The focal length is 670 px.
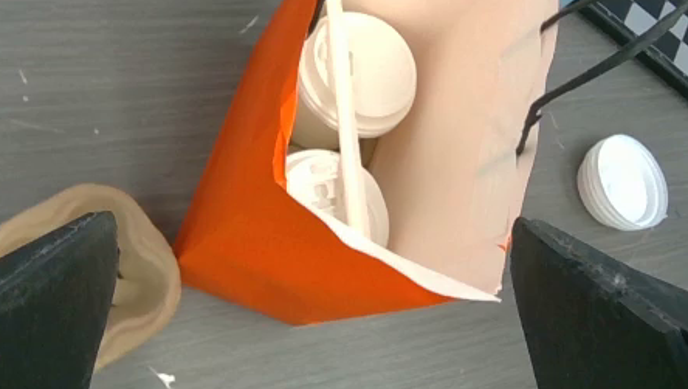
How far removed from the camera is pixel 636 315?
3.65 inches

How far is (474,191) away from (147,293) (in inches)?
8.73

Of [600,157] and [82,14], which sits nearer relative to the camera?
[82,14]

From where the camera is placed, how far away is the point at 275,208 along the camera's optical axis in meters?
0.279

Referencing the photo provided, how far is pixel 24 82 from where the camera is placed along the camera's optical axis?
0.487m

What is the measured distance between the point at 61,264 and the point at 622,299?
9.1 centimetres

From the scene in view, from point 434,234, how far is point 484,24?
0.439 feet

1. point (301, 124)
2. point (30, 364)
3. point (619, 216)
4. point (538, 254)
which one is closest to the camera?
point (30, 364)

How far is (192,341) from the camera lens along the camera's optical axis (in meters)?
0.489

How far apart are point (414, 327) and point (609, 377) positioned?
46.2cm

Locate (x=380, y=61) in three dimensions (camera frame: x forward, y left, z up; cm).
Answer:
(45.3, -2.4, 9.1)

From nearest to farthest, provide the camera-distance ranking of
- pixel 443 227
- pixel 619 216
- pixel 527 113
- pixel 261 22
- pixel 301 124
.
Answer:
pixel 527 113 → pixel 443 227 → pixel 301 124 → pixel 261 22 → pixel 619 216

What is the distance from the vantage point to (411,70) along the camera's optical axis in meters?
0.462

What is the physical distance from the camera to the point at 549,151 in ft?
2.145

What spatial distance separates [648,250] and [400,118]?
0.350 meters

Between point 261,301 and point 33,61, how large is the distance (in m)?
0.251

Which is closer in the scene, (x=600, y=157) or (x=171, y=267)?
(x=171, y=267)

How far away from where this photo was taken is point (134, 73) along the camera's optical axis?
520 mm

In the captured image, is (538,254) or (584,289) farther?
(538,254)

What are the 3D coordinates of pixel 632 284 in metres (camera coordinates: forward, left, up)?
(0.102, -0.043, -0.013)

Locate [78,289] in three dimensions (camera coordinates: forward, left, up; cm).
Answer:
(12.5, 5.0, -1.8)

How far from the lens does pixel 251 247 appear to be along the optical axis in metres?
0.339

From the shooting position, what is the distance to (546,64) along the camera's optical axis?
1.062 feet
